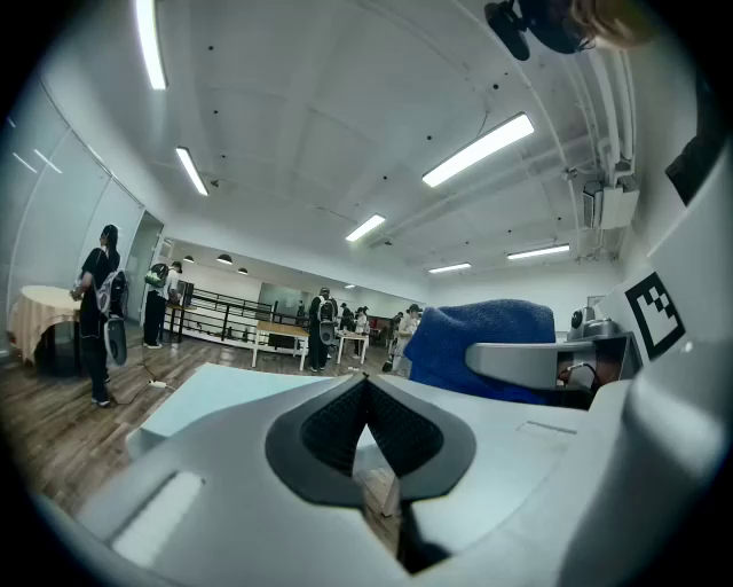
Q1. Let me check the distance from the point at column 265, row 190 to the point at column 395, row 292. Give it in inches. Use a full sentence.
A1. Measured in 3D, the distance from the point at column 265, row 190 to the point at column 395, row 292 is 177.2 in.

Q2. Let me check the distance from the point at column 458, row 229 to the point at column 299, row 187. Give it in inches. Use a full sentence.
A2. Measured in 3D, the distance from the point at column 458, row 229 to the point at column 299, row 187 is 138.0 in.

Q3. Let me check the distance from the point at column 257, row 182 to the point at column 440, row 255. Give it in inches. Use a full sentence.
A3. Measured in 3D, the distance from the point at column 257, row 182 to the point at column 440, row 255 is 193.1 in.

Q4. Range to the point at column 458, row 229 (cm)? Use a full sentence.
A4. The distance from the camera to the point at column 458, row 229 is 340.2 cm.

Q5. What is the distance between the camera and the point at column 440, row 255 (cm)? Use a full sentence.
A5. The range from the camera to the point at column 440, row 255 is 462.7 cm.

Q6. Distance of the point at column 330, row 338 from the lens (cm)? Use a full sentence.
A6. The range from the camera to the point at column 330, row 338 is 332.8 cm.

